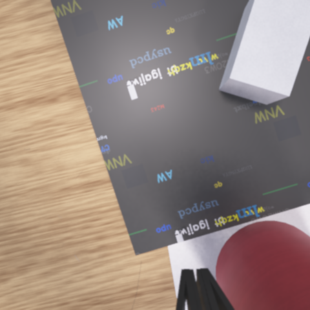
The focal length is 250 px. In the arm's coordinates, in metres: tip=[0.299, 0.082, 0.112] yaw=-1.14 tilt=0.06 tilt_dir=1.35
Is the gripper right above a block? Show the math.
Block: at (269, 48)
Where the gripper would land: (185, 215)
Error right in the image ≈ 0.040 m
Error up in the image ≈ 0.090 m
Image right, in the arm's axes = (cos(yaw), sin(yaw)) = (cos(-1.14), sin(-1.14)) = (0.418, -0.909)
Image up, in the arm's axes = (-sin(yaw), cos(yaw)) = (0.909, 0.418)
Move = error right × image right + error up × image up = 0.040 × (0.418, -0.909) + 0.090 × (0.909, 0.418) = (0.099, 0.001) m
Target = tip + move = (0.299, 0.082) + (0.099, 0.001) = (0.398, 0.083) m
Distance to move = √(0.099² + 0.001²) = 0.099 m
Lined up (within 0.02 m)? 0.099 ≥ 0.02, so no
